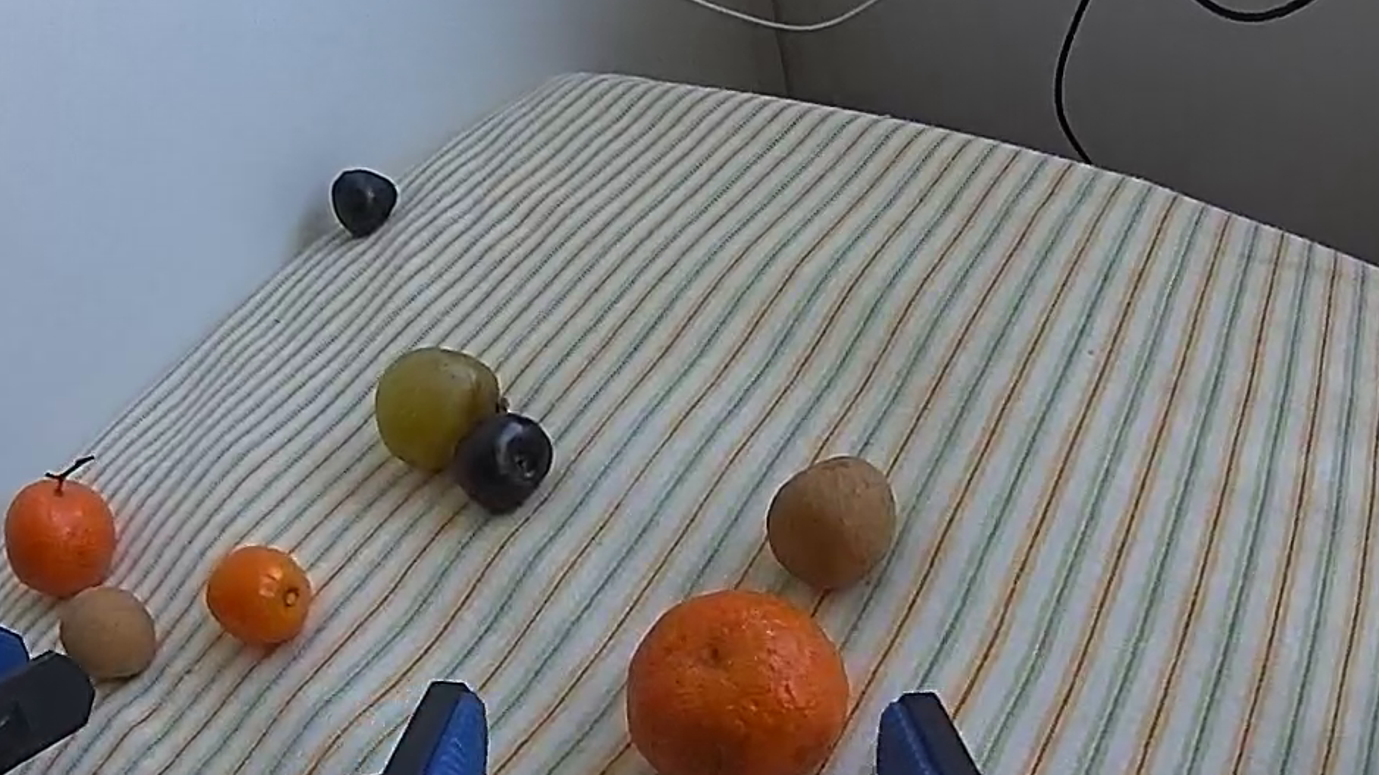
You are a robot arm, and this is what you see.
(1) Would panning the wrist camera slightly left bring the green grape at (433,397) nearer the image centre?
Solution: yes
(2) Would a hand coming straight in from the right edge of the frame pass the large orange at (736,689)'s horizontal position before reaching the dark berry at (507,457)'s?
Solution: yes
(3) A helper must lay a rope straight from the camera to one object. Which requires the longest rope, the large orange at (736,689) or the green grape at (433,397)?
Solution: the green grape
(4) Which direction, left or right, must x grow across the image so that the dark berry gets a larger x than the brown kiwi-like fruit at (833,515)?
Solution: left
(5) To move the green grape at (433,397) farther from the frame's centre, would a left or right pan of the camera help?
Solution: right
